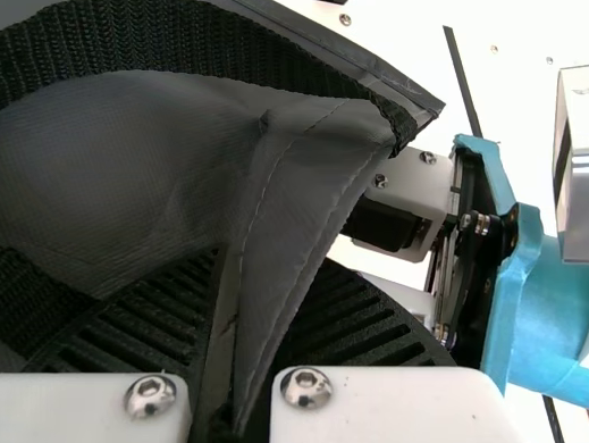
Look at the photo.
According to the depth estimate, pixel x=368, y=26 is 47.9 cm from the camera.
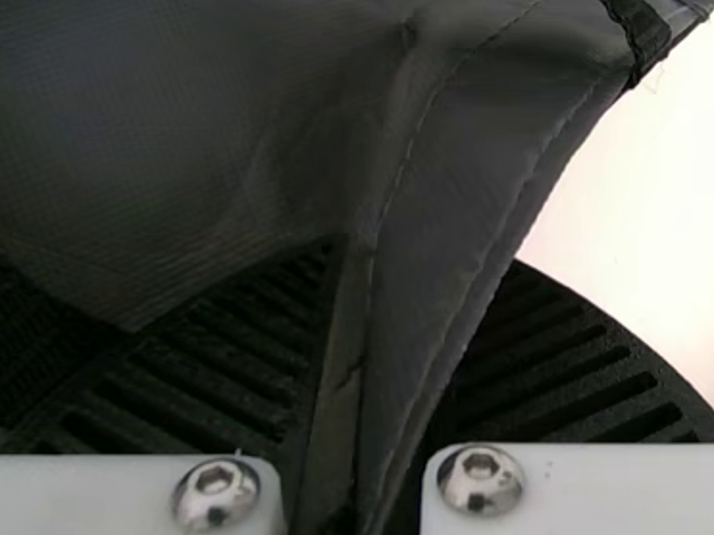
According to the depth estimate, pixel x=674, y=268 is 42.1 cm from the camera.
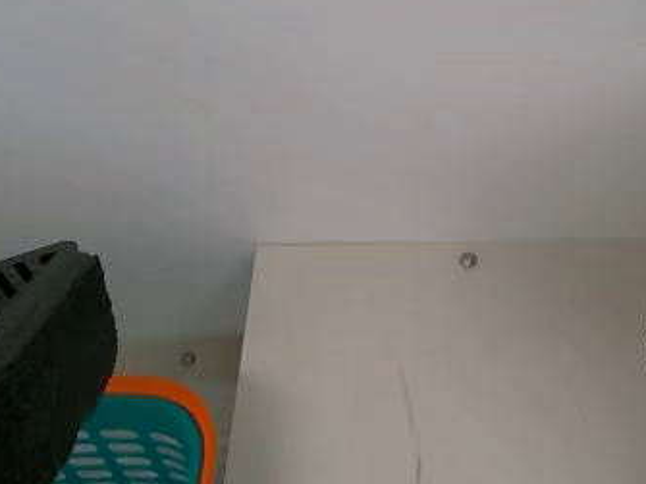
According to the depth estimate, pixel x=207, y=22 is 45.6 cm from the camera.
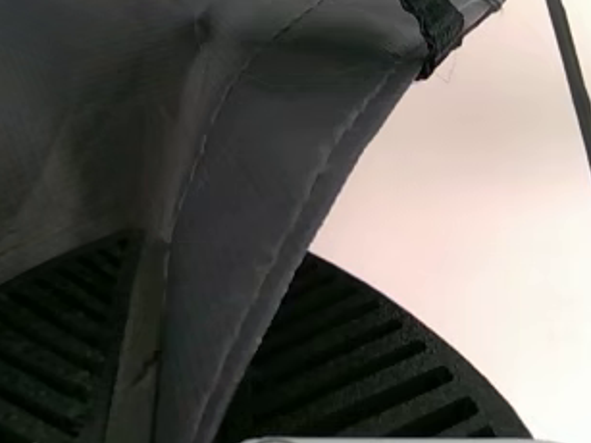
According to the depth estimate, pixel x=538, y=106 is 51.2 cm from the camera.
